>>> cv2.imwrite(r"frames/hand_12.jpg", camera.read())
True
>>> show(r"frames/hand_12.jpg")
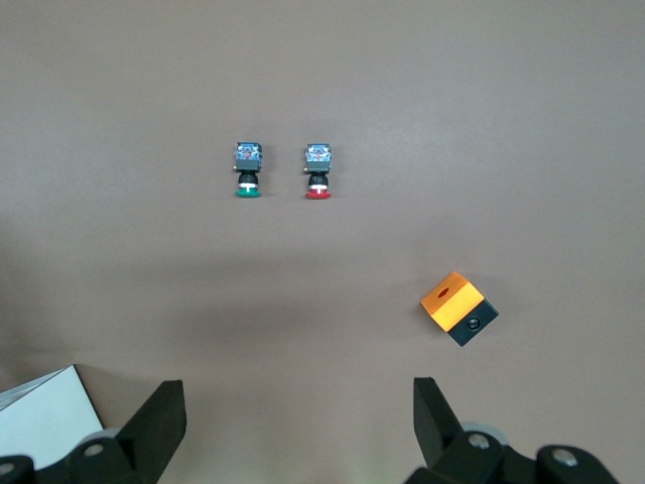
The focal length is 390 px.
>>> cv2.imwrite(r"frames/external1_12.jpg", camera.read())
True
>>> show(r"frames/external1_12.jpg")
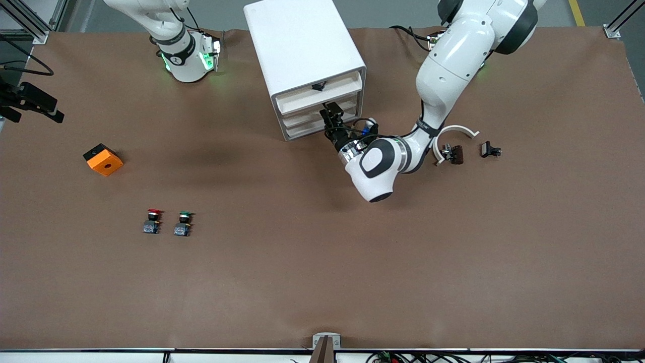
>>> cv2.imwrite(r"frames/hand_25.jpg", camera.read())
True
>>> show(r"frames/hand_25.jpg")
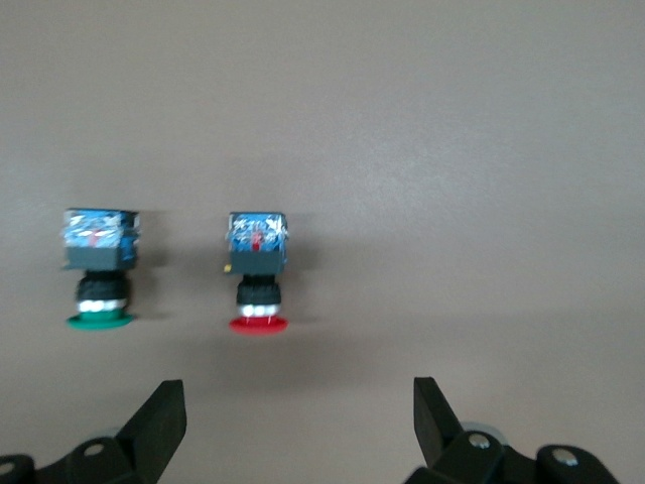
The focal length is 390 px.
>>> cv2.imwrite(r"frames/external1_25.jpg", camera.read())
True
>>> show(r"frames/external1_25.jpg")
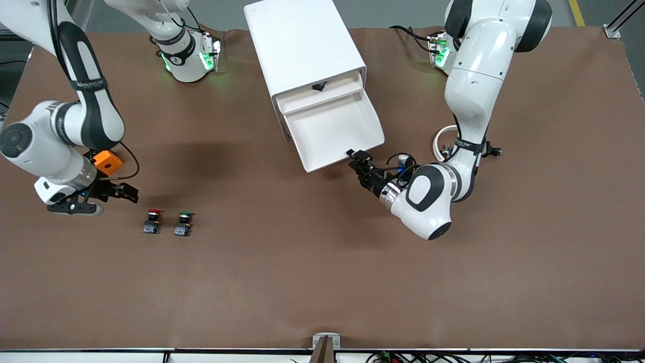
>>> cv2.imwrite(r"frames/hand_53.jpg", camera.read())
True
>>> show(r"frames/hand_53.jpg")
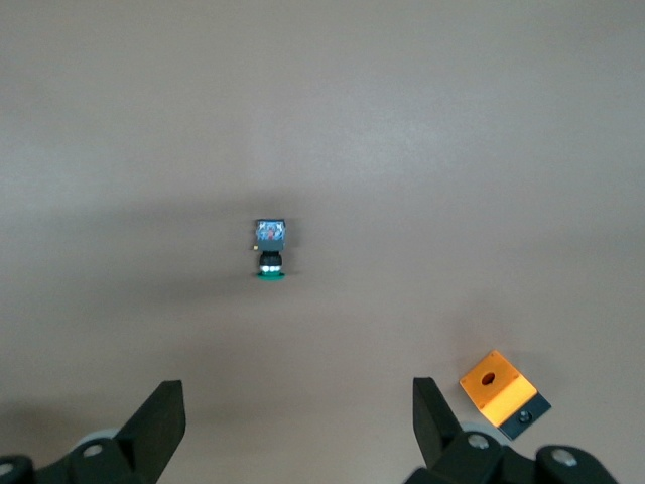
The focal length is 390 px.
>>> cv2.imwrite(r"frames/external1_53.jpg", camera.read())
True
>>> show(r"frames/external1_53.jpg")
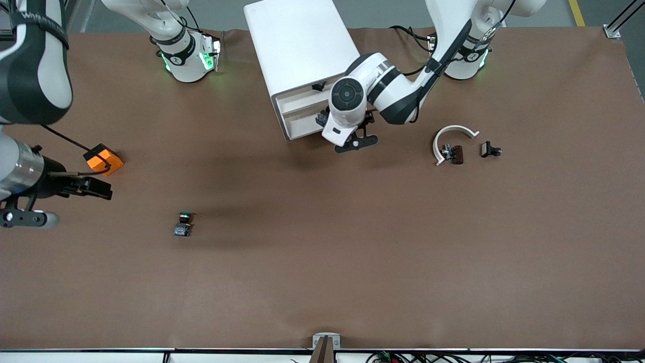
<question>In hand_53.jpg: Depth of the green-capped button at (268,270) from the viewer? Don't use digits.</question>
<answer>Fifty-one centimetres.</answer>
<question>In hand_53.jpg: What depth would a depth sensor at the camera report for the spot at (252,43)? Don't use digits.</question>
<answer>Forty-eight centimetres.</answer>
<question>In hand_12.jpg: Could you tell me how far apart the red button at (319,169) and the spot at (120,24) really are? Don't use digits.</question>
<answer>Thirty-eight centimetres.</answer>
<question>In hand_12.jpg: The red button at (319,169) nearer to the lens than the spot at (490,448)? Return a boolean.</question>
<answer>False</answer>
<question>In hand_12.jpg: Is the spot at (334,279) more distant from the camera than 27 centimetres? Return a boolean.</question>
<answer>True</answer>
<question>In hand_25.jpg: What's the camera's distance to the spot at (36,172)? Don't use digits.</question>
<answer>Twenty-seven centimetres.</answer>
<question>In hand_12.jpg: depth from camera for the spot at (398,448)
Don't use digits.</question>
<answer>Sixty-six centimetres.</answer>
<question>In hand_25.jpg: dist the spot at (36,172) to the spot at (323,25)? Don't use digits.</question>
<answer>Twenty-three centimetres.</answer>
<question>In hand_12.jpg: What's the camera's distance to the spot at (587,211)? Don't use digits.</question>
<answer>Fifty-nine centimetres.</answer>
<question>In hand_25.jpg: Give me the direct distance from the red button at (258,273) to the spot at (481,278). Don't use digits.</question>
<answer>Sixteen centimetres.</answer>
